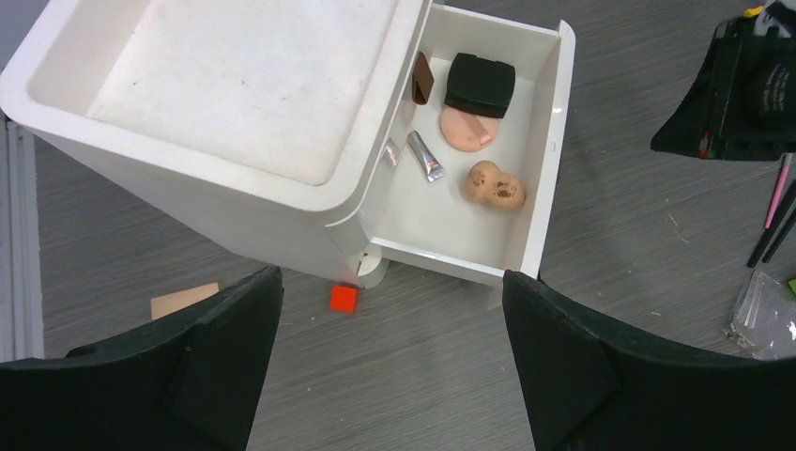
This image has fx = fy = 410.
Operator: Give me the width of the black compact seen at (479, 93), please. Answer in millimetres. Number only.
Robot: 64
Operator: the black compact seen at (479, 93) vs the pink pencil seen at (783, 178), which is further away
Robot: pink pencil
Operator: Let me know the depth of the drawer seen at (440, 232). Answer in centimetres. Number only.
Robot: 38.3
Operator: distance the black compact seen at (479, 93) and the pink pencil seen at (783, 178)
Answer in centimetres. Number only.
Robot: 39.3
